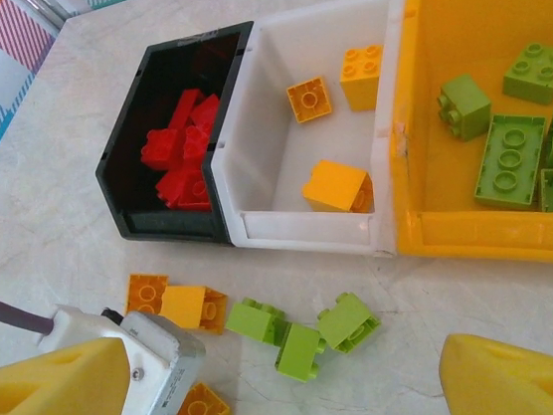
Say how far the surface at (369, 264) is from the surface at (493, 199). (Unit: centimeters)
9.0 cm
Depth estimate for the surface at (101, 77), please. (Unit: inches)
21.8 in
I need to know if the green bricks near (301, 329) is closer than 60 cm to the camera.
yes
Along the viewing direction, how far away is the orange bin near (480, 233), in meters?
0.214 m
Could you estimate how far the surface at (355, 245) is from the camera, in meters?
0.250 m
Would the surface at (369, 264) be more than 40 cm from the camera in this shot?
no
